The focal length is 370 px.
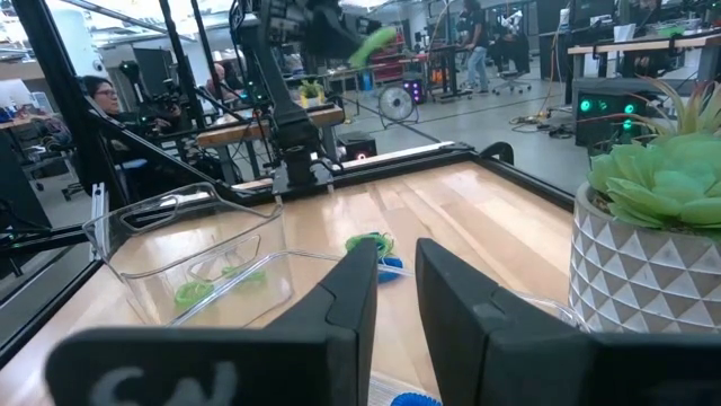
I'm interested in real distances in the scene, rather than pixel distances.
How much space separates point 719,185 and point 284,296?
38.6 cm

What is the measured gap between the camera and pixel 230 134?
2095 mm

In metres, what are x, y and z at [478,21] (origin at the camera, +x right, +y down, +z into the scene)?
(1.426, -2.190, 4.363)

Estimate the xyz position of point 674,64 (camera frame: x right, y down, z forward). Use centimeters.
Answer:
(195.2, -86.4, 224.2)

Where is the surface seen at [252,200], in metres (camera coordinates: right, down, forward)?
(-0.237, -0.009, 0.811)

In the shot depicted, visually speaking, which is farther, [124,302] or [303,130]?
[303,130]

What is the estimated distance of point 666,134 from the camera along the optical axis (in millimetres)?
255

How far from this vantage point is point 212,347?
3.4cm

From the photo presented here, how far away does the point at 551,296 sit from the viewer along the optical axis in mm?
366

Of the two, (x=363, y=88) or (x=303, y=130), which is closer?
(x=303, y=130)

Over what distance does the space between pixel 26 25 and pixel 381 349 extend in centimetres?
75.6

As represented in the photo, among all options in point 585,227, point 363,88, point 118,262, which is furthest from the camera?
point 363,88

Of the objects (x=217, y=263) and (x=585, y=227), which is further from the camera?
(x=217, y=263)

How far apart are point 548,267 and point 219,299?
35.8 cm

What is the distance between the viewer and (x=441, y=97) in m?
4.653

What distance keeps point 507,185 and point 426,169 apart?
21.1 cm

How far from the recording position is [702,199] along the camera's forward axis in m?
0.203

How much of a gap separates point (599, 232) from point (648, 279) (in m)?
0.038

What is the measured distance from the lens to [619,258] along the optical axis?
0.239m

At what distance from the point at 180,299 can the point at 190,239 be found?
1.051ft

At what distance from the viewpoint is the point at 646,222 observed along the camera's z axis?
0.231 metres

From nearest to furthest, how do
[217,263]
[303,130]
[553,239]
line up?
[217,263]
[553,239]
[303,130]

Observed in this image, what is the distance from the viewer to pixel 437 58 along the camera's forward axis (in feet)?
14.598
